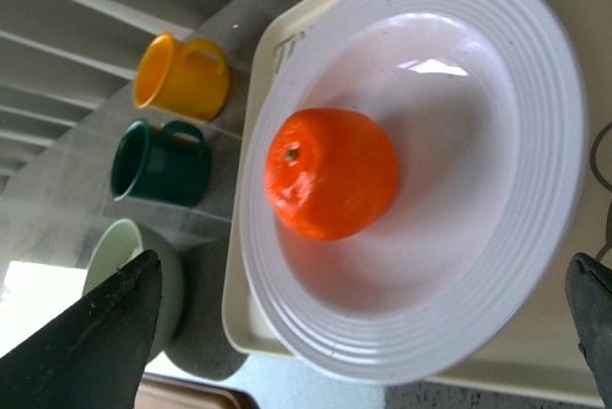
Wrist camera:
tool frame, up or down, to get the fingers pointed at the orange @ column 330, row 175 Move the gripper down.
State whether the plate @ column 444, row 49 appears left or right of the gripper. Right!
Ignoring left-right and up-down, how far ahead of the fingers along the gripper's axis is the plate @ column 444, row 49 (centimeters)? Around 18.3 centimeters to go.
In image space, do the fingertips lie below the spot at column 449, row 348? Nope.
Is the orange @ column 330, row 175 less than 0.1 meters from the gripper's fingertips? nope
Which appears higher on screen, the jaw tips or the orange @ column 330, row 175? The orange @ column 330, row 175 is higher in the frame.
